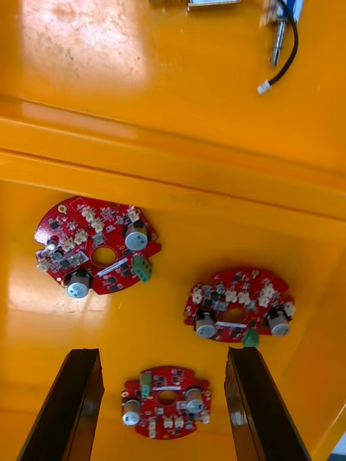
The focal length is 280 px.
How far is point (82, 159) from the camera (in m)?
0.14
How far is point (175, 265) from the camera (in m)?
0.23
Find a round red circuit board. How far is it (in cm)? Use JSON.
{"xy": [75, 231], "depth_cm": 20.9}
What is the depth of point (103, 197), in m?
0.15
